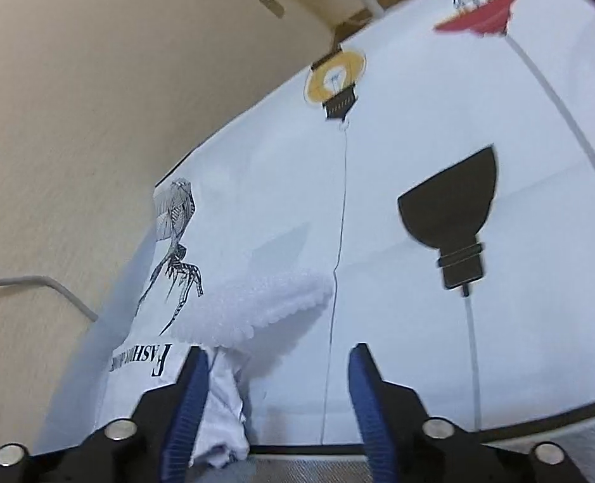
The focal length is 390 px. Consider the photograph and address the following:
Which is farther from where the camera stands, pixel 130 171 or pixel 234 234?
pixel 130 171

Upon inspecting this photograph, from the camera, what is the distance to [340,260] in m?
0.201

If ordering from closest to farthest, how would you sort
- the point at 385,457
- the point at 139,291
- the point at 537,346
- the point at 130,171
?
the point at 385,457 < the point at 537,346 < the point at 139,291 < the point at 130,171

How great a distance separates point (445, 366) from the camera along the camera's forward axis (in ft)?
0.419

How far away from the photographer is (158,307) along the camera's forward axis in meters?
0.332

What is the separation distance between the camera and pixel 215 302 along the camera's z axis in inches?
7.84

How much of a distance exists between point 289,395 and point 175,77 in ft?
1.909

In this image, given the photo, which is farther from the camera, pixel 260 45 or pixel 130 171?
pixel 260 45

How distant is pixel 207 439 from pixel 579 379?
0.524 feet

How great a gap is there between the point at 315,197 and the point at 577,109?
0.165 m

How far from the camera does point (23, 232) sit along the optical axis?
33.3 cm

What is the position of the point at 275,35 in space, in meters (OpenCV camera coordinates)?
(-0.051, -0.541, 0.921)

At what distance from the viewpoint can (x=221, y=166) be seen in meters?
0.389

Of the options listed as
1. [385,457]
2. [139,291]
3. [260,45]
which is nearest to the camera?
[385,457]

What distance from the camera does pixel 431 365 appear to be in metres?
0.132

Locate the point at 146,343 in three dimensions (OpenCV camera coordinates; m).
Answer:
(-0.131, 0.088, 0.312)

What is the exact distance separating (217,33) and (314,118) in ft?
1.887

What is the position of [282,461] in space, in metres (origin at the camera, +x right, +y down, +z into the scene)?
(-0.005, 0.098, 0.154)

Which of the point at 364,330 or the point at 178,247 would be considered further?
the point at 178,247

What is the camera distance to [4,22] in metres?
0.366

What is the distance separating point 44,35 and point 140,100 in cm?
18.9

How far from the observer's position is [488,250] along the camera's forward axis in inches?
5.44

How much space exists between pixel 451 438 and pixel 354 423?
7.6 cm
